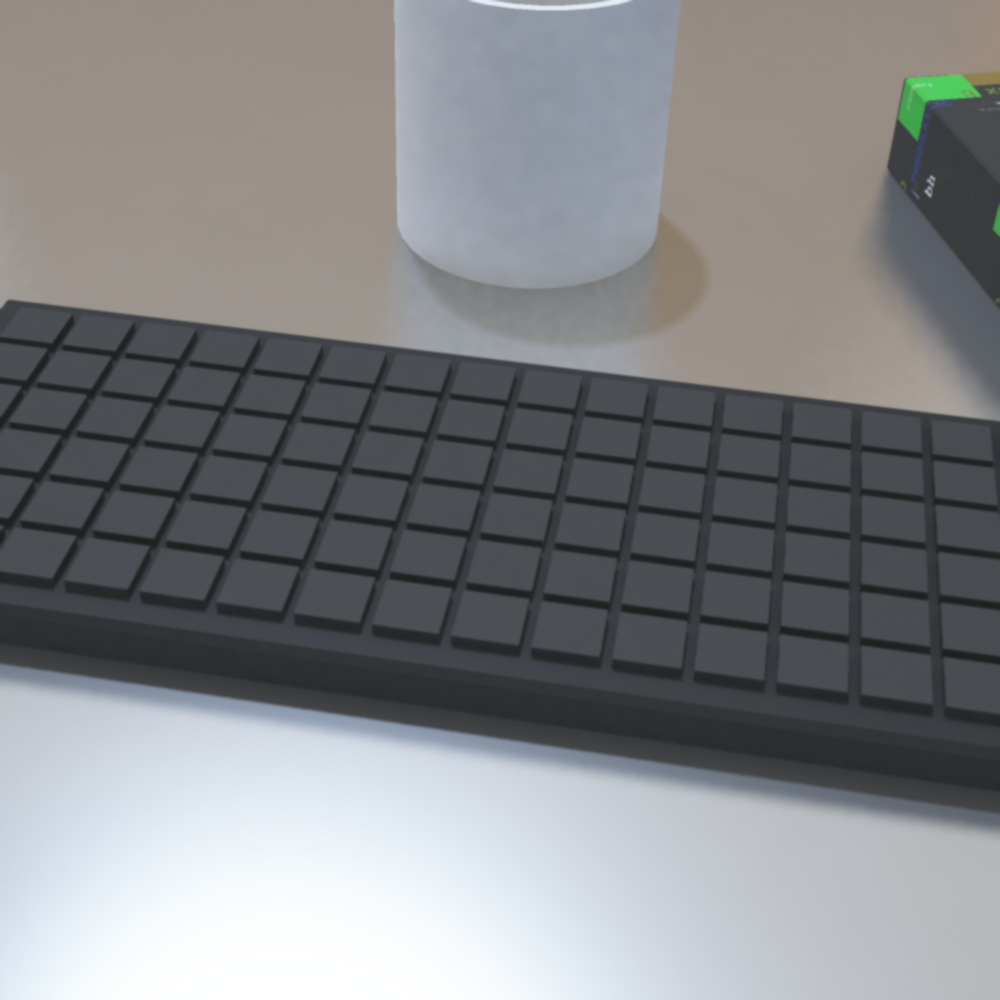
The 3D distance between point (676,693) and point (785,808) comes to 3.5 cm.
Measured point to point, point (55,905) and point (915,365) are 30.2 cm apart.
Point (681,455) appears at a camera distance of 43.7 cm.
